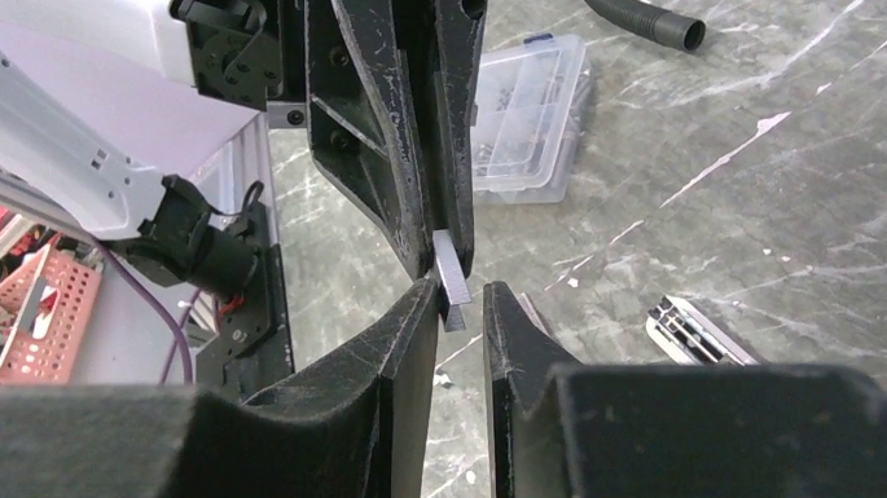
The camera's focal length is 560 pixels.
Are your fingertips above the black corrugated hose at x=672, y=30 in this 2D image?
no

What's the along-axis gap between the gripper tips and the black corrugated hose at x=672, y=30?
approx. 29.6 centimetres

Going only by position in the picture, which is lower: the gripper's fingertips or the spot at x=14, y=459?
the spot at x=14, y=459

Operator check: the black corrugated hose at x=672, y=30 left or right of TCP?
right

